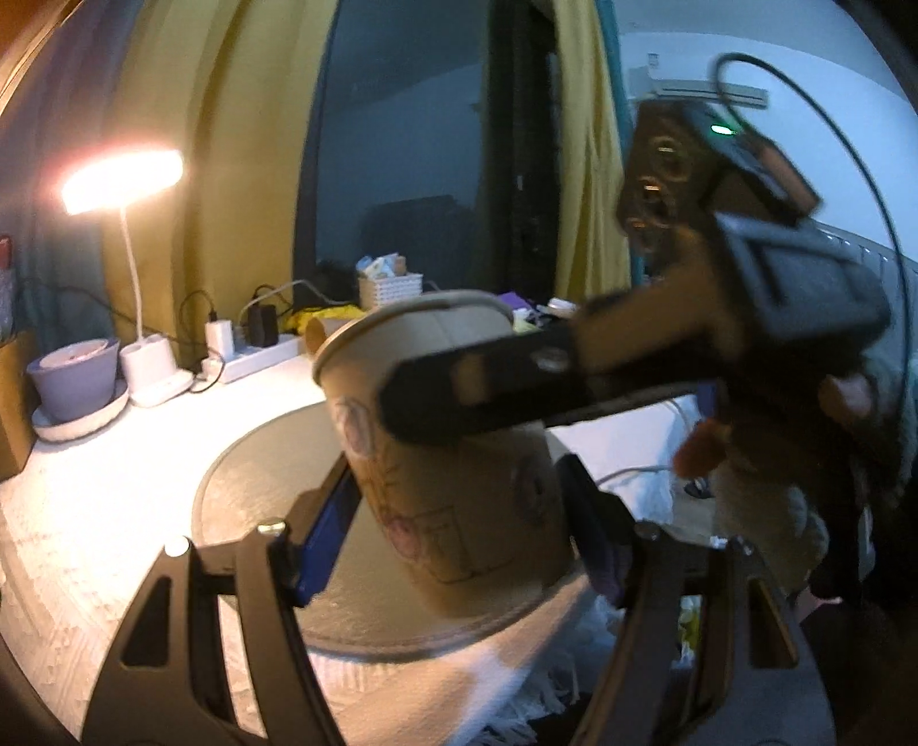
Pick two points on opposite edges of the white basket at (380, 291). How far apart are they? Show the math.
Physical size ≈ 12.3 cm
Opposite edges: (359, 294), (422, 288)
Size in pixels = √((422 − 359)² + (294 − 288)²) = 63 px
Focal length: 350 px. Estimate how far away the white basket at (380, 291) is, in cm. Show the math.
Distance = focal length × physical size ÷ size in pixels = 350 × 12.3 ÷ 63 = 68.3 cm
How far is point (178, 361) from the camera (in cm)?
42.9
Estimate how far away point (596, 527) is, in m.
0.077
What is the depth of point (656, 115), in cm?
8.6
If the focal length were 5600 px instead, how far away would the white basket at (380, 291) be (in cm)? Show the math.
Distance = focal length × physical size ÷ size in pixels = 5600 × 12.3 ÷ 63 = 1093.3 cm
